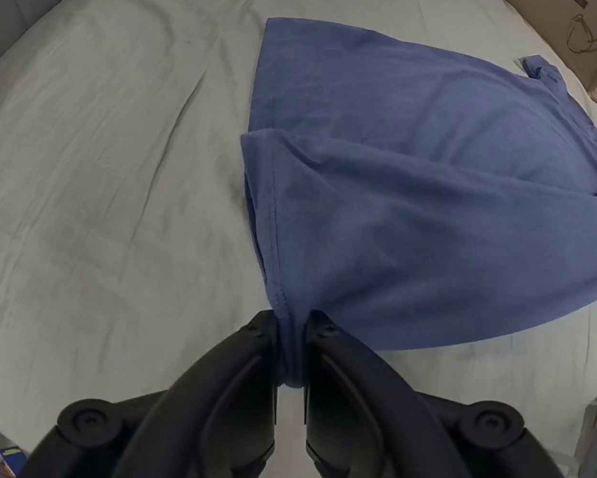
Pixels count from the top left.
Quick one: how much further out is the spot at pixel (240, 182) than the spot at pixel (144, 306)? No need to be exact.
3 centimetres.
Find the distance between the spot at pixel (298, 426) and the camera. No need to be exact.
15 centimetres.
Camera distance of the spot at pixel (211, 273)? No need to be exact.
17 centimetres.
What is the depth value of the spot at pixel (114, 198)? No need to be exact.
18 centimetres.
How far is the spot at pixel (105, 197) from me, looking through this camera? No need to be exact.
17 centimetres.
